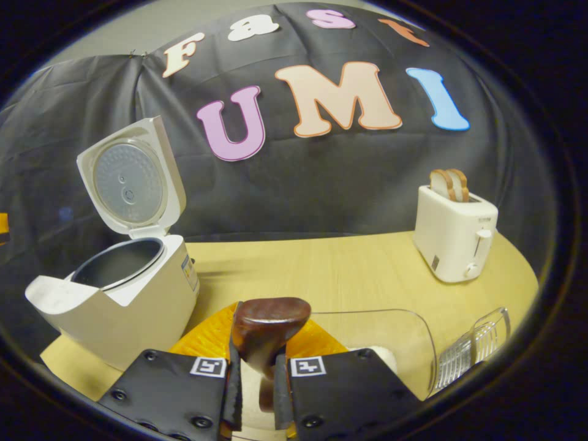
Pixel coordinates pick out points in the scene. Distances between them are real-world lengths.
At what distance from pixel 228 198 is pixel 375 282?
1.957 ft

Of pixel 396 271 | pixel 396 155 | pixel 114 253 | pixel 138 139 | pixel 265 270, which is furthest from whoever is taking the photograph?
pixel 396 155

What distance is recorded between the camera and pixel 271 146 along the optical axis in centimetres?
61.8

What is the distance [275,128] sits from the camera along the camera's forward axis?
1.942 feet

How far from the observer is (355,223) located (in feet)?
2.14

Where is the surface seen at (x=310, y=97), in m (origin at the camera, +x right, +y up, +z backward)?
(0.075, 0.454, -0.524)

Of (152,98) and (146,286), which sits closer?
(146,286)

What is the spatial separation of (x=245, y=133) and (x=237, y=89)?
0.702 ft

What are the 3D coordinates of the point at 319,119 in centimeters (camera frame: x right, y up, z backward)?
(9.6, 36.4, -55.0)

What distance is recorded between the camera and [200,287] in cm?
39.9

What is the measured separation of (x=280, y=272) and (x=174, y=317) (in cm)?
27.3

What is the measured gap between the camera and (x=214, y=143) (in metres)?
0.65

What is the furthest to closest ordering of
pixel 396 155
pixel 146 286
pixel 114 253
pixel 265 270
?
1. pixel 396 155
2. pixel 265 270
3. pixel 114 253
4. pixel 146 286

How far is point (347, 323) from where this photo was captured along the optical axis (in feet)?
0.89

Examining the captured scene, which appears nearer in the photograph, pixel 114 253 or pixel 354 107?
pixel 114 253

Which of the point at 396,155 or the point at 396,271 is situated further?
the point at 396,155

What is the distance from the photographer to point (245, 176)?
67.4 cm

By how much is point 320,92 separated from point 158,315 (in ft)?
2.45

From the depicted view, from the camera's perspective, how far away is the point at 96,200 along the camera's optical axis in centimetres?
25.6

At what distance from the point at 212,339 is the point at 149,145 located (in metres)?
0.34

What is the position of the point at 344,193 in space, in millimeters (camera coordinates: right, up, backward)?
(168, 100, -625)

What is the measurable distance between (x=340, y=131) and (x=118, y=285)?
0.68 metres

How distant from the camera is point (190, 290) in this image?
283 mm
